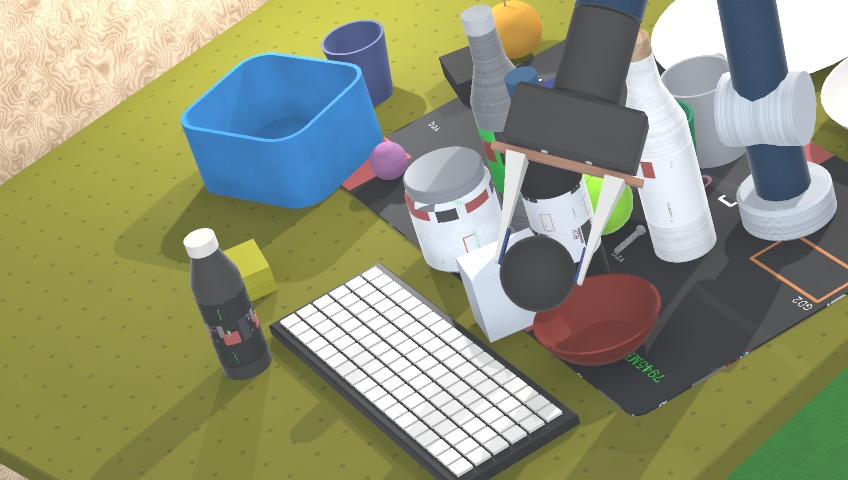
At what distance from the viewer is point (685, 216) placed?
7.646 feet

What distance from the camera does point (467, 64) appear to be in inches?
107.13

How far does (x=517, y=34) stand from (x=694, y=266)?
469 mm

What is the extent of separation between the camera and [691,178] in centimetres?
231.7

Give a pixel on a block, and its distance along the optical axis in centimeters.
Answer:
(253,269), 249.8 centimeters

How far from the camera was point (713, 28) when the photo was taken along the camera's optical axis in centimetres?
268.7

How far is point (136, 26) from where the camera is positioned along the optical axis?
2912mm

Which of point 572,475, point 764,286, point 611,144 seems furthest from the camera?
point 764,286

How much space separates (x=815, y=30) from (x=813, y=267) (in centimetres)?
41.5

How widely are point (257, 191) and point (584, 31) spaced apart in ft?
2.752

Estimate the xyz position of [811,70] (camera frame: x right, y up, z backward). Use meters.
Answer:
(0.393, 0.172, -2.547)

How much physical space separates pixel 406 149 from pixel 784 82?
1.710 feet

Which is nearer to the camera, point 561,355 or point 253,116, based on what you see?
point 561,355

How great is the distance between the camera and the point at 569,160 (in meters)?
1.870

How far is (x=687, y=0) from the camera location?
2.733m

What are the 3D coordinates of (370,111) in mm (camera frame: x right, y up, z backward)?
(-57, 136, -2660)

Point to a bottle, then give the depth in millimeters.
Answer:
(226,308), 2352 millimeters

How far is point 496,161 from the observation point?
243.9cm

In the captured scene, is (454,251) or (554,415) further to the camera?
(454,251)
